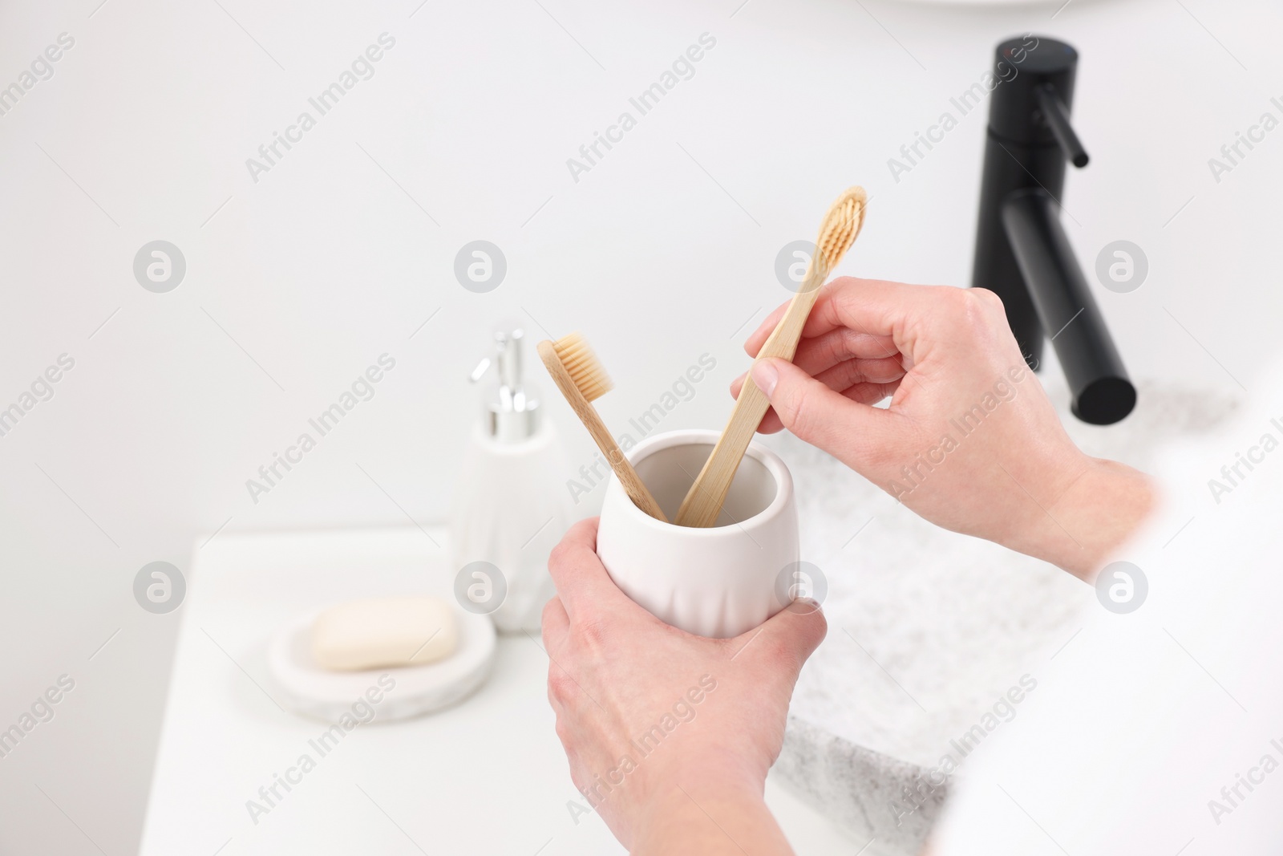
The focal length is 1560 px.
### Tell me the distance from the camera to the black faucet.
That's 0.741m.

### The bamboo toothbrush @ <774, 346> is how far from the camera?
0.636m.

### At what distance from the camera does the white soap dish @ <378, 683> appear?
It's roughly 0.848m from the lens.

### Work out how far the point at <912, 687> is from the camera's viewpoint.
0.832m.

